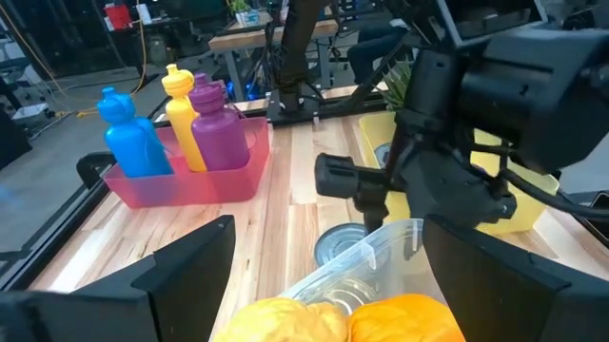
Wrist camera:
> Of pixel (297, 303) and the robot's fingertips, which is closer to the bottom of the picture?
Pixel (297, 303).
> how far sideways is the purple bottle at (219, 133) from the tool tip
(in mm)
Left: 137 millimeters.
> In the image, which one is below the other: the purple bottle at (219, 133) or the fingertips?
The fingertips.
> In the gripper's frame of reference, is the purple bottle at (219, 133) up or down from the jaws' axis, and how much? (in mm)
Down: 41 millimeters.
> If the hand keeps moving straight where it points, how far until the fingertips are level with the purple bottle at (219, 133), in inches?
13.4 inches.
